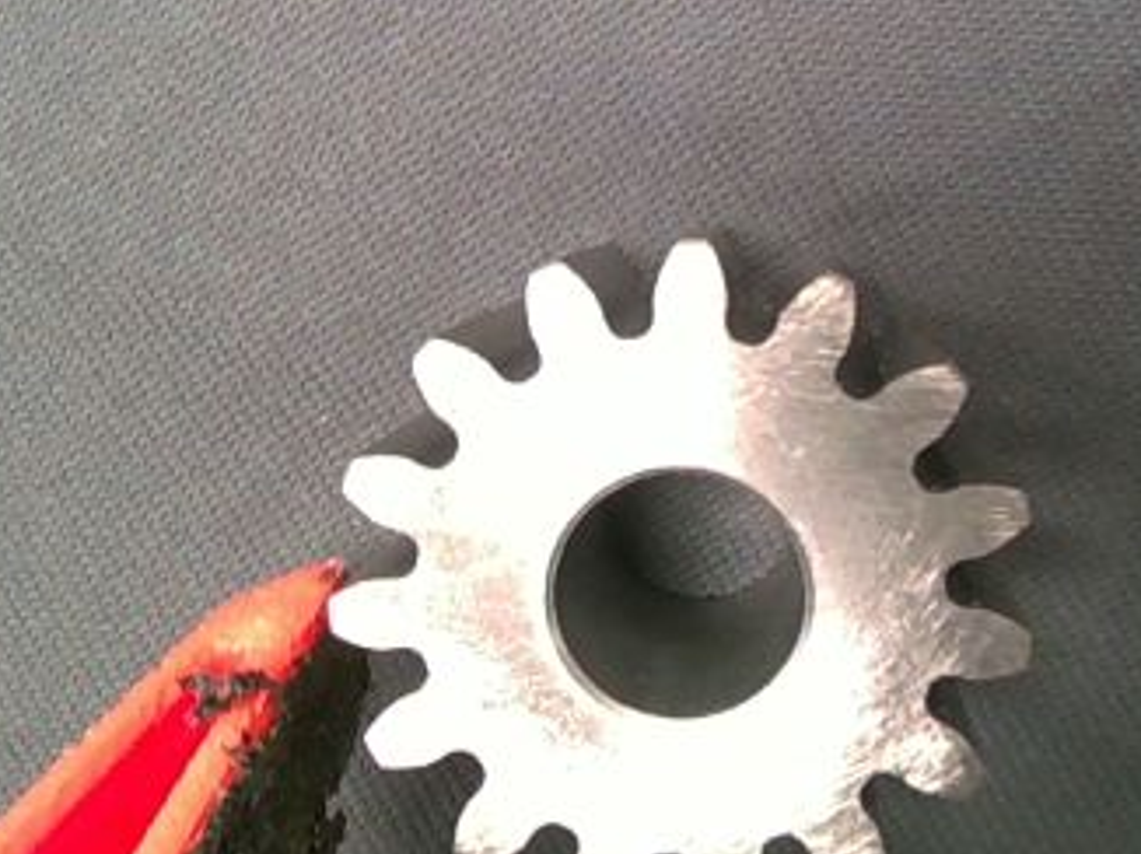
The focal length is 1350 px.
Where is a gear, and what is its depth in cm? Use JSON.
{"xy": [614, 411], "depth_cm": 8.9}
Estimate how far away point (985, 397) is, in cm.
10.3
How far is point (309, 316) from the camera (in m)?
0.104
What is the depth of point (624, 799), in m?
0.086
